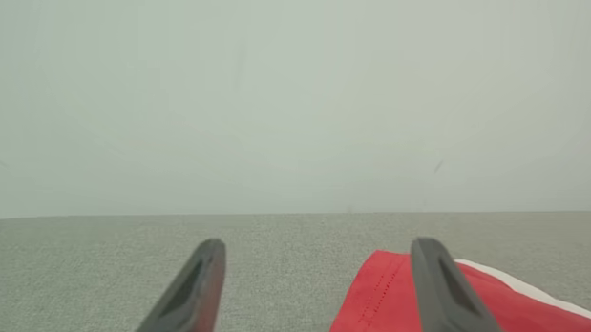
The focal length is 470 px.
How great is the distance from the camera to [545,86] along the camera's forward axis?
2.027ft

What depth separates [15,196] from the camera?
600 millimetres

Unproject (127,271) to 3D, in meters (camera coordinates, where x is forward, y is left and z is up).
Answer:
(0.347, 0.127, -0.080)

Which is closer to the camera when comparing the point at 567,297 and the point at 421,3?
the point at 567,297

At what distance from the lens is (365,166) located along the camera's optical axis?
629 mm

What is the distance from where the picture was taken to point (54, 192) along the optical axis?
1.979 ft

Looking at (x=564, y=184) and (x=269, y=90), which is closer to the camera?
(x=269, y=90)

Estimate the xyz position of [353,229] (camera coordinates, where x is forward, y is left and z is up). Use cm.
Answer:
(42.4, -5.4, -5.9)

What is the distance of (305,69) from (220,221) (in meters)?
0.24

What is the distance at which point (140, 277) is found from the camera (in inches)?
13.32

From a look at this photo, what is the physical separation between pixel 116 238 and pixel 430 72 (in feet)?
1.38

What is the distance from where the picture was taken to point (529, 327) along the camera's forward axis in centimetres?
21.7

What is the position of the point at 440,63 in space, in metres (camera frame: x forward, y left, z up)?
(0.599, -0.183, 0.127)

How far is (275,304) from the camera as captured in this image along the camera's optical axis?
30.4 cm

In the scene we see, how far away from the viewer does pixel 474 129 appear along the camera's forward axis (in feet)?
2.06

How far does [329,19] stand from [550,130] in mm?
338

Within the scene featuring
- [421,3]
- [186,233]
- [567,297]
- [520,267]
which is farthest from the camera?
[421,3]

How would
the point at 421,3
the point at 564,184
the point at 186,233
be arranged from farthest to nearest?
the point at 564,184, the point at 421,3, the point at 186,233

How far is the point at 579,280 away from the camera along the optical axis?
0.34 metres

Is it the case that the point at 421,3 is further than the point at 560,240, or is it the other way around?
the point at 421,3

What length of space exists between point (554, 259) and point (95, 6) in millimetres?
538

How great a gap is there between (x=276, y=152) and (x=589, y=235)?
0.37 meters

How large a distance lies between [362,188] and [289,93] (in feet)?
0.52
